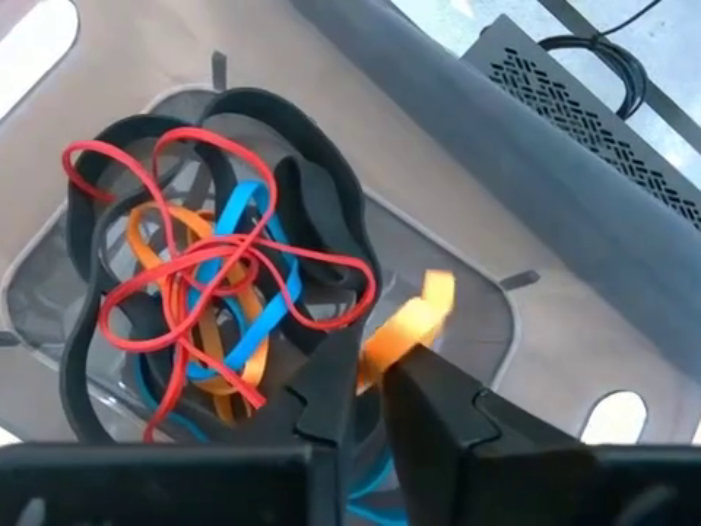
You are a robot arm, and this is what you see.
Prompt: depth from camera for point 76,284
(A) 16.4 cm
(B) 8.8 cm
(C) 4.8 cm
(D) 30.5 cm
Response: A

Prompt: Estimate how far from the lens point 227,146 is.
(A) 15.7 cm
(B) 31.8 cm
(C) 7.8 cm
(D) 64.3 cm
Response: A

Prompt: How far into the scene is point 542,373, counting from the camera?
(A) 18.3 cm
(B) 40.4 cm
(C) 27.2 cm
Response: A

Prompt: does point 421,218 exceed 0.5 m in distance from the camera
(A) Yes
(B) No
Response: B

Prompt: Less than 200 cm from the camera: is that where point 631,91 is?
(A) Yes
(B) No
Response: A

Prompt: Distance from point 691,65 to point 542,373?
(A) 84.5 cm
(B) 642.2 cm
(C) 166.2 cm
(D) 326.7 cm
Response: C

